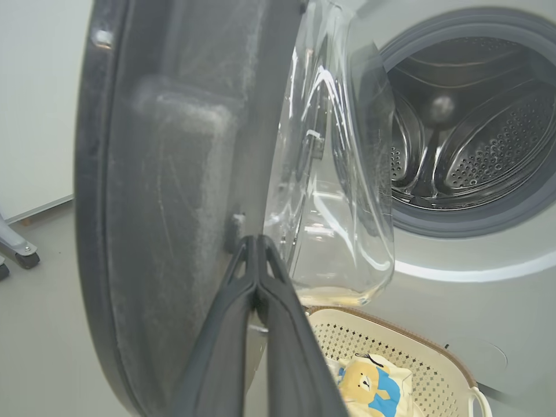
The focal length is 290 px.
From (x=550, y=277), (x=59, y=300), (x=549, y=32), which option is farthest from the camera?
(x=59, y=300)

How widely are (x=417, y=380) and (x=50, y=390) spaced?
0.679 m

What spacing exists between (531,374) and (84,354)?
2.803ft

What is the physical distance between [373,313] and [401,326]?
2.27 inches

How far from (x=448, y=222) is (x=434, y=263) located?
8.6 cm

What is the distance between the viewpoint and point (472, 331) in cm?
54.7

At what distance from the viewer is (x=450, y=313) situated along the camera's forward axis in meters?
0.550

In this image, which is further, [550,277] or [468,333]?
[468,333]

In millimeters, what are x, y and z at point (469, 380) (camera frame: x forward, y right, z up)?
(469, 302, -271)

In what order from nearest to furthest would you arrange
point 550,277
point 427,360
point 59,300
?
point 550,277
point 427,360
point 59,300

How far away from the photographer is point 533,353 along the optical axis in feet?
1.686

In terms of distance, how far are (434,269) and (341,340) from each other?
226 mm

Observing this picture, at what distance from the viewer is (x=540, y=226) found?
1.452 feet

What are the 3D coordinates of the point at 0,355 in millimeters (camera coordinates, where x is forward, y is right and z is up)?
(517, -561, -301)

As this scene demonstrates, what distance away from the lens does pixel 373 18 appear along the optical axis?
1.311 feet

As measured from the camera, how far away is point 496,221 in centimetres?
46.4

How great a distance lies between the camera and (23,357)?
523 millimetres

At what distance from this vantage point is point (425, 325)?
585mm

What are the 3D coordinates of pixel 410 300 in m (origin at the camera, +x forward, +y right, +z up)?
(0.575, 0.253, -0.178)

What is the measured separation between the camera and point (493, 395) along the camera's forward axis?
59.5cm

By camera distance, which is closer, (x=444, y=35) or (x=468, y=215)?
(x=444, y=35)

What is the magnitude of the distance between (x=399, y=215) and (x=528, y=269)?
0.200 m

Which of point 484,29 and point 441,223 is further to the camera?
point 441,223
